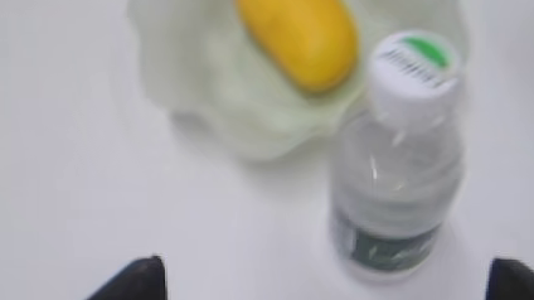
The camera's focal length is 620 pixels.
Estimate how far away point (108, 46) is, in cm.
43.9
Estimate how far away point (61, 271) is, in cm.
35.7
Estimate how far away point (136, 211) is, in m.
0.375
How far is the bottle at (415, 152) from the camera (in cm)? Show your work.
Real size ≈ 5.5 cm
Edge pixels: (333, 152), (462, 152)
Size in pixels = 462 - 333 = 129 px
Distance = focal length · real size / size in pixels = 620 · 5.5 / 129 = 26.4 cm
